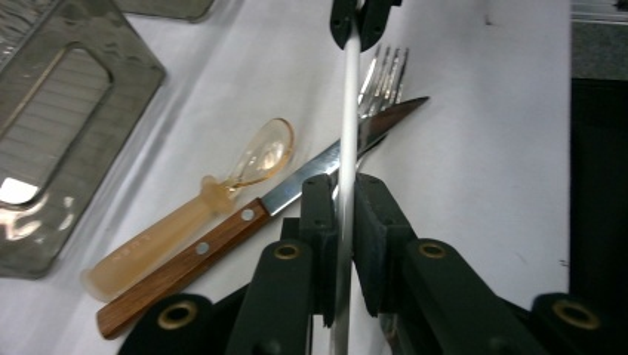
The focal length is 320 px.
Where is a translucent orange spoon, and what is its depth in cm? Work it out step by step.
Location: (148, 249)
Edges: (92, 294), (292, 132)
Apparent span = sqrt((292 - 92)^2 + (294 - 132)^2) = 257 px
Actual span ≈ 13.1 cm
Depth = focal length * actual span / apparent span = 320 * 13.1 / 257 = 16.3 cm
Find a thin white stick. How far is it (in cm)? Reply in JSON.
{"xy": [351, 48], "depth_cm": 12.8}
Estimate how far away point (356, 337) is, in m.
0.143
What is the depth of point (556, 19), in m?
0.195
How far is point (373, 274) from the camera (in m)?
0.078
